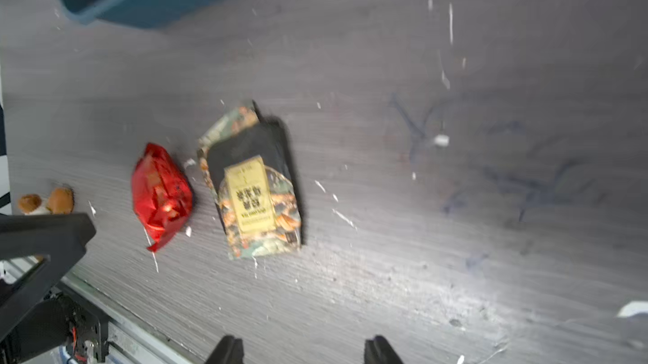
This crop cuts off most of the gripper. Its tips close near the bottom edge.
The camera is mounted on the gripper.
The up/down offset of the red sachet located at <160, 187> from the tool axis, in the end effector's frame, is 0.038 m down.
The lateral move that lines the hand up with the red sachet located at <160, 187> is 0.135 m to the left.
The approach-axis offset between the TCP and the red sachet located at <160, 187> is 0.169 m.
